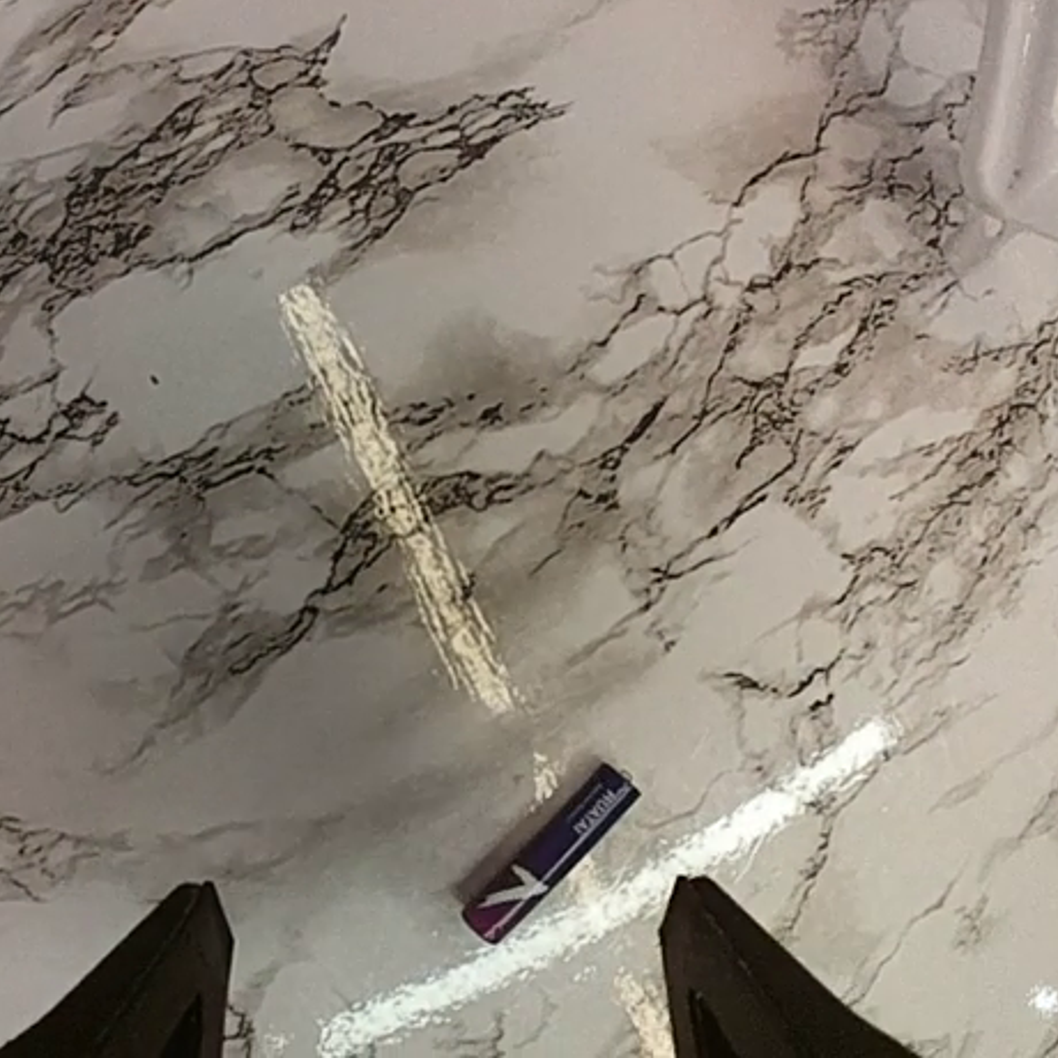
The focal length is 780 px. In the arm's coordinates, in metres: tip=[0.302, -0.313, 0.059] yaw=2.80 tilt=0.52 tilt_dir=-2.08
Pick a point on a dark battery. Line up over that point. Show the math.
Dark battery: pixel (543, 863)
Where the gripper would land: (420, 814)
Error right in the picture: about 0.024 m
Error up in the picture: about -0.012 m
Picture right, in the arm's axes = (cos(yaw), sin(yaw)) = (cos(2.80), sin(2.80)) = (-0.942, 0.335)
Picture up, in the arm's axes = (-sin(yaw), cos(yaw)) = (-0.335, -0.942)
Move = error right * picture right + error up * picture up = 0.024 * (-0.942, 0.335) + (-0.012) * (-0.335, -0.942) = (-0.019, 0.019) m
New position = tip + move = (0.302, -0.313) + (-0.019, 0.019) = (0.283, -0.294) m
Distance to move = sqrt((-0.019)^2 + 0.019^2) = 0.027 m
Lined up before moving (within 0.02 m)? 0.027 >= 0.02, so no
